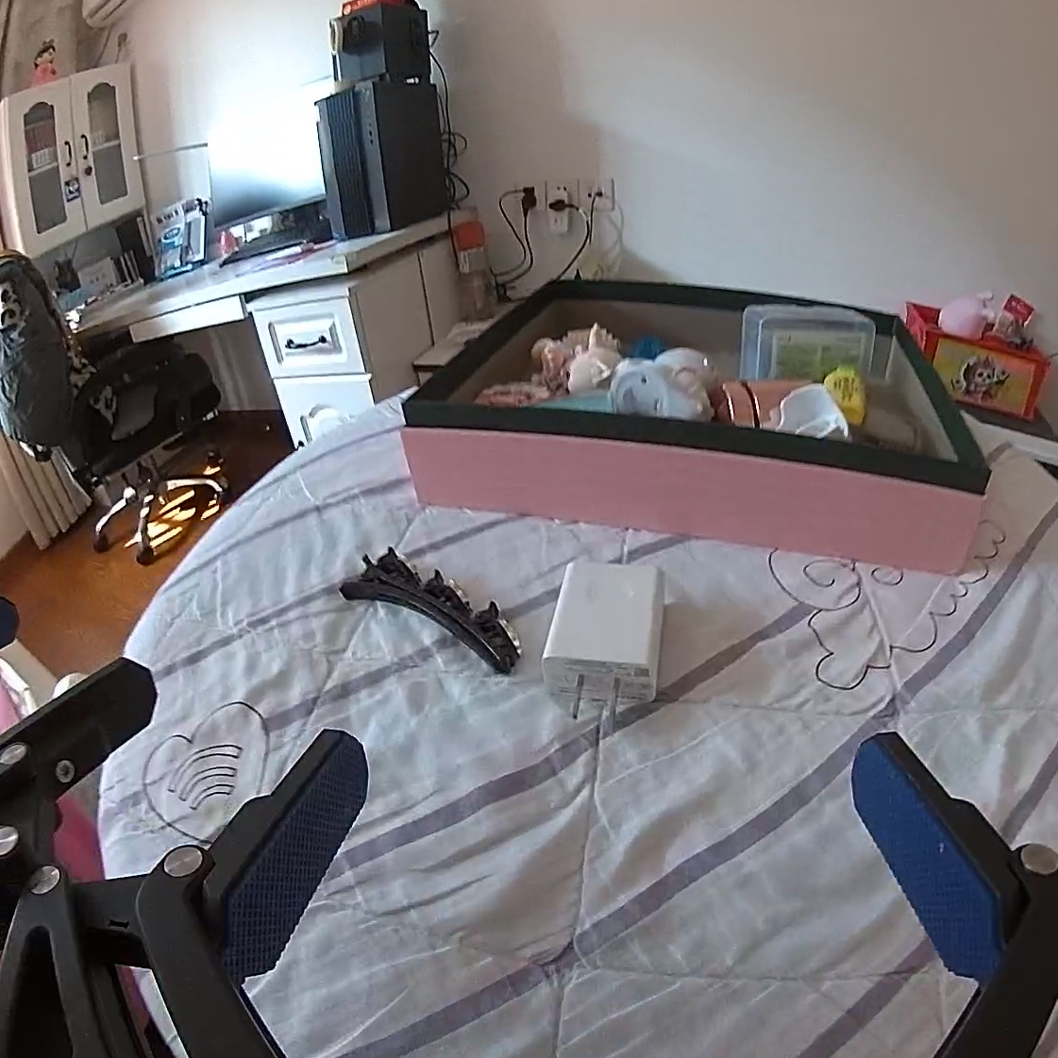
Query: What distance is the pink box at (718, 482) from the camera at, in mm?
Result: Around 252 millimetres.
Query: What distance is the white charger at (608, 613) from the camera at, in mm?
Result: Around 211 millimetres.
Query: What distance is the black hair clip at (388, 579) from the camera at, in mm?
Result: Around 241 millimetres.
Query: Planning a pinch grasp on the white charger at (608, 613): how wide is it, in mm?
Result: My estimate is 39 millimetres.
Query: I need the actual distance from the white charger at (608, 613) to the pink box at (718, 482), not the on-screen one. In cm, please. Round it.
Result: Estimated: 8 centimetres.
